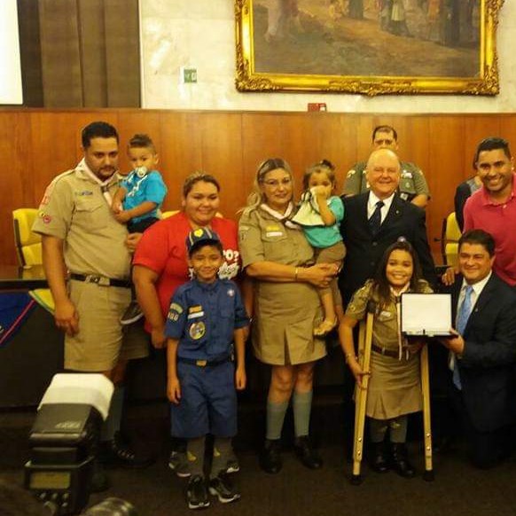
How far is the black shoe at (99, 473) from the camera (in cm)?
271.5
